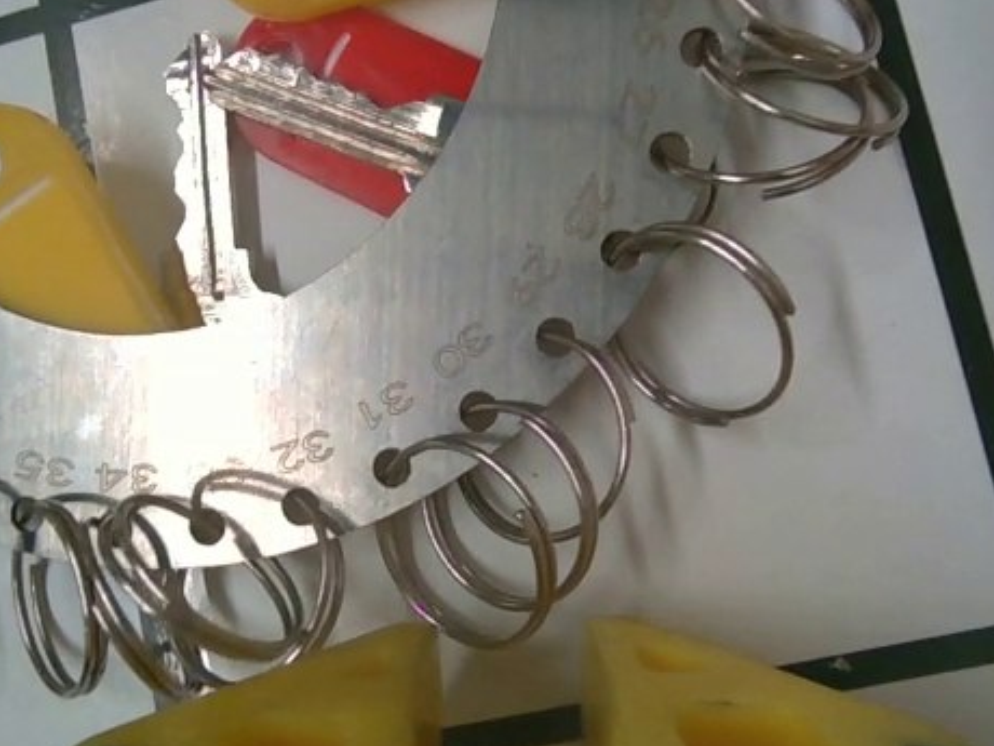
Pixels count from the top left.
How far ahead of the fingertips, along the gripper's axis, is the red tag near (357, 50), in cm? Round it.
4
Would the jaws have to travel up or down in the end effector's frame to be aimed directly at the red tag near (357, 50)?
up
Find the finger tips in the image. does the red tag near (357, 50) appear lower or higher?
higher
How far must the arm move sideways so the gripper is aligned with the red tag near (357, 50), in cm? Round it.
left by 2
